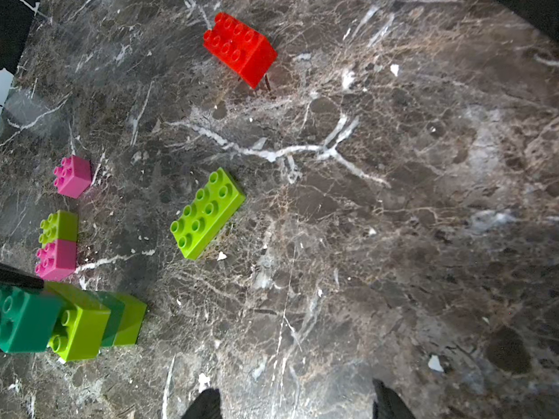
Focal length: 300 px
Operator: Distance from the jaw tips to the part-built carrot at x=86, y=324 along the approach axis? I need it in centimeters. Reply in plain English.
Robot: Approx. 8.5cm.
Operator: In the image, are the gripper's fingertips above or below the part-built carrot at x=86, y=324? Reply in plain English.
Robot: The gripper's fingertips appear below the part-built carrot at x=86, y=324 in the image.
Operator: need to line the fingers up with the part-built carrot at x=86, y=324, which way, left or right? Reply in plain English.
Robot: Left, that's it.
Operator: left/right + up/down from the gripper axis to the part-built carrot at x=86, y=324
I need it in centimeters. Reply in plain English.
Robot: Move 13.7cm to the left and 5.2cm down.
